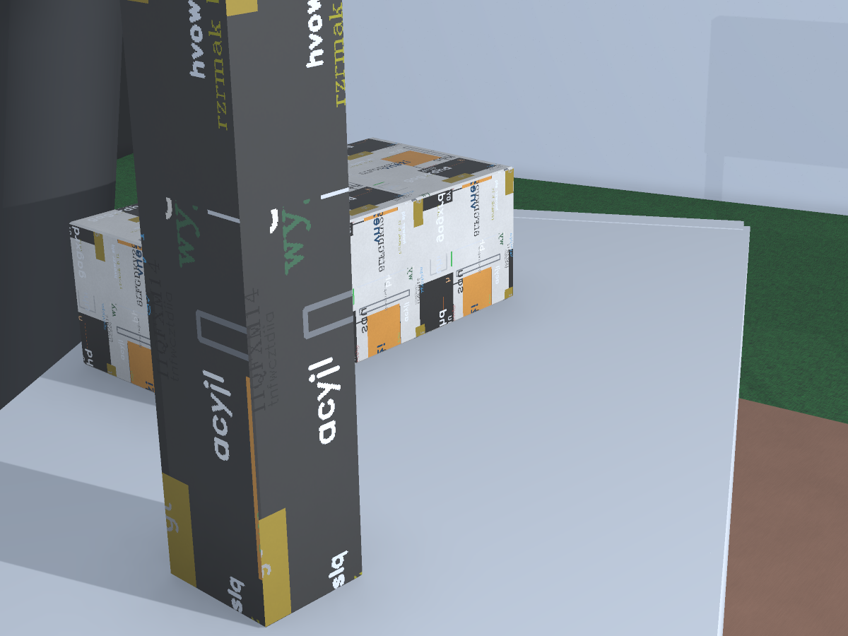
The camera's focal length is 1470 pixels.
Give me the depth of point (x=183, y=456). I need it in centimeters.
42.6 cm.
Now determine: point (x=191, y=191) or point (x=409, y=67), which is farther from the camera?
Point (x=409, y=67).
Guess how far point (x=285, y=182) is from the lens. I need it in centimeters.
38.6 cm.
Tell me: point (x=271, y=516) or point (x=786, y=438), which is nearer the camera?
Point (x=271, y=516).
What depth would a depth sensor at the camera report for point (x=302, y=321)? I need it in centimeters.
40.2 cm.
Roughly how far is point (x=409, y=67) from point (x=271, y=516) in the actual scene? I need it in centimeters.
419.4 cm.
